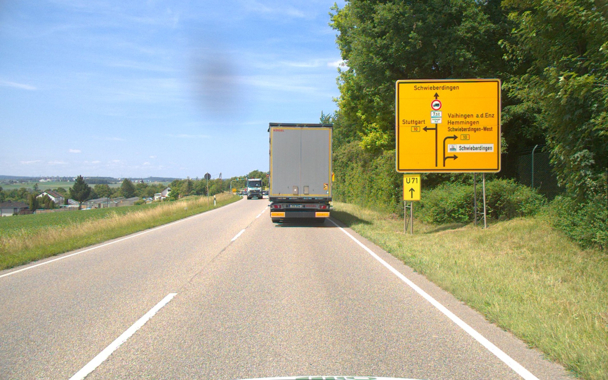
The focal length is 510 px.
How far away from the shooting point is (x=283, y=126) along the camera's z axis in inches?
781

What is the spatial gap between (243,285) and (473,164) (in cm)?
1158

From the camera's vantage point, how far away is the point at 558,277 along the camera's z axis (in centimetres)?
868

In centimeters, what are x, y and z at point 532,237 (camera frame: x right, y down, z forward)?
(601, 131, 1377)

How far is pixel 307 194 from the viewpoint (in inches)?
783

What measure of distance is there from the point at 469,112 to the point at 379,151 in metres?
19.3

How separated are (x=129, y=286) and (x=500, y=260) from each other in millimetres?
7031

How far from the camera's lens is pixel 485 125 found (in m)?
17.3

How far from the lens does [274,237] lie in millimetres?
16358

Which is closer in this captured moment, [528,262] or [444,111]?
[528,262]

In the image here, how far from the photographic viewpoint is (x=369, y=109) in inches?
1508

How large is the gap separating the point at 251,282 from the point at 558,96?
7.29 metres

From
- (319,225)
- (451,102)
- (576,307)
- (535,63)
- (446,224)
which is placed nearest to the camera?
(576,307)

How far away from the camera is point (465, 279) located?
8175 mm

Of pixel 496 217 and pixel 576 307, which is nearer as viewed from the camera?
pixel 576 307

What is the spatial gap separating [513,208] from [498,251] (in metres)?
6.27

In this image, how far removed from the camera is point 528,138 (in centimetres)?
2438

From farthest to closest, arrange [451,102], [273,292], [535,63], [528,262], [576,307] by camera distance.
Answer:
[451,102]
[535,63]
[528,262]
[273,292]
[576,307]

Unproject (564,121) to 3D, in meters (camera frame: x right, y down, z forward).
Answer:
(6.36, -1.55, 12.73)

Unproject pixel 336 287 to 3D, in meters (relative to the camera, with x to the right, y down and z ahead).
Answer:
(0.42, 1.50, 8.03)

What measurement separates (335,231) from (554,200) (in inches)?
307

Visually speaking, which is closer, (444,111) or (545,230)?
(545,230)

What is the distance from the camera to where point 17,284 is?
879 centimetres
